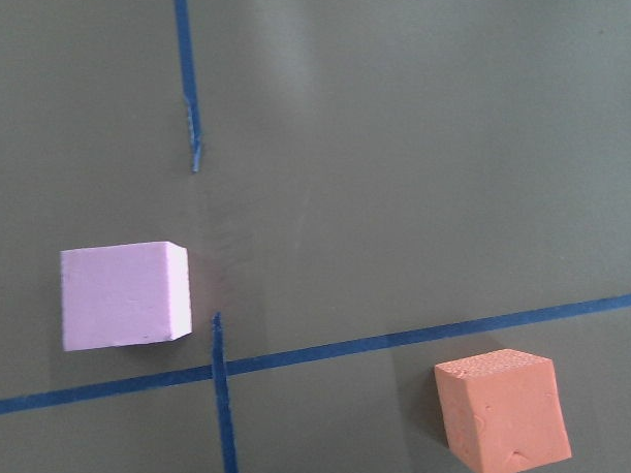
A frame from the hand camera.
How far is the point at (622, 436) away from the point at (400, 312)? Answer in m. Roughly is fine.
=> roughly 0.19 m
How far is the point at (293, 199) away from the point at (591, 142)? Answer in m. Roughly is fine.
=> roughly 0.24 m
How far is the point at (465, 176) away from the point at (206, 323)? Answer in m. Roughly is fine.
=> roughly 0.23 m
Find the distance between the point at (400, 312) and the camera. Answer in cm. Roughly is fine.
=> roughly 35 cm
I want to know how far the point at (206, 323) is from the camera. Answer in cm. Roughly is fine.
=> roughly 34 cm
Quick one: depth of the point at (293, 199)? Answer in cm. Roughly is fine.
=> roughly 36 cm
